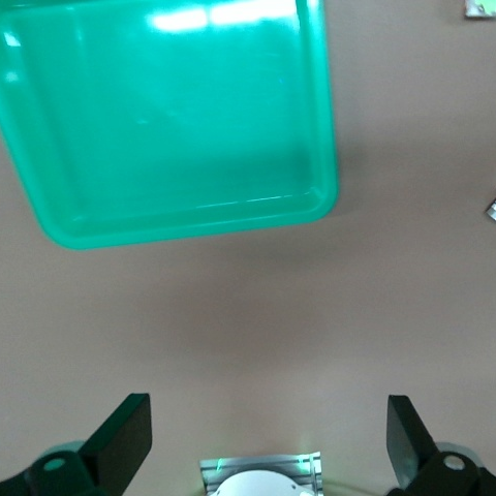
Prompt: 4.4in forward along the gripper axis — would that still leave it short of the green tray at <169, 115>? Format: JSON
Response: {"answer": true}

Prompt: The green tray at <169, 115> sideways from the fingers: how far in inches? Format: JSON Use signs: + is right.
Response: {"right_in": -4.9}

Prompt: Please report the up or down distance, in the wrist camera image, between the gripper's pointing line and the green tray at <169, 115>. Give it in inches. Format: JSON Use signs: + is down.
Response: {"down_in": -7.3}

